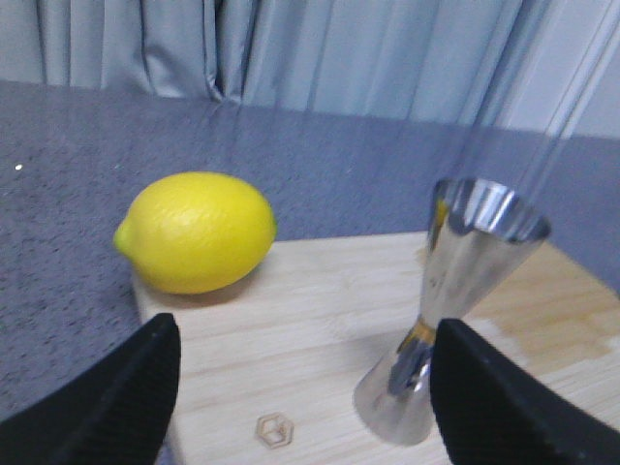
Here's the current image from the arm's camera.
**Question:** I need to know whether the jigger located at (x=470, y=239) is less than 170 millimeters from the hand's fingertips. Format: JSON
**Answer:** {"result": true}

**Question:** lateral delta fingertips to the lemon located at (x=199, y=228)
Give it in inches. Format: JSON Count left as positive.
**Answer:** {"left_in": 2.2}

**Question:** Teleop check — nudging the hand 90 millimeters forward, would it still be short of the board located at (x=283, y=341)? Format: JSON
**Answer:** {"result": true}

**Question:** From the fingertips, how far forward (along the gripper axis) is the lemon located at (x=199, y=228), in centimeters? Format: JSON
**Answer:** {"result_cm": 12.9}

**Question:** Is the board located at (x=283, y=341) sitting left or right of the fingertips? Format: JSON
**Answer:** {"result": "left"}

